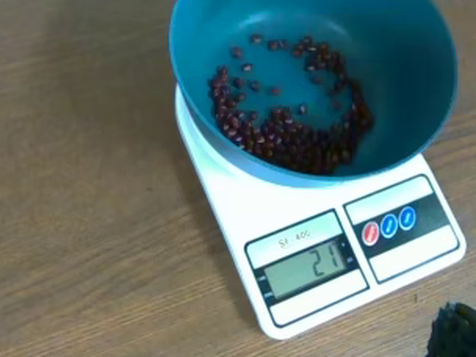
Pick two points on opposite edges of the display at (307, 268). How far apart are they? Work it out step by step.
Actual span ≈ 5.1 cm
Opposite edges: (269, 284), (340, 255)
Apparent span = √((340 − 269)² + (284 − 255)²) = 77 px
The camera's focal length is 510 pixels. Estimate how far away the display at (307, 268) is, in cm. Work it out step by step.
Depth = focal length × actual span / apparent span = 510 × 5.1 / 77 = 33.8 cm
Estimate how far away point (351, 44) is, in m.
0.366
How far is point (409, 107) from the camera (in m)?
0.325
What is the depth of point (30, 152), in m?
0.361
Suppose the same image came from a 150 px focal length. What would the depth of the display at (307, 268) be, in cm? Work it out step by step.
Depth = focal length × actual span / apparent span = 150 × 5.1 / 77 = 9.9 cm
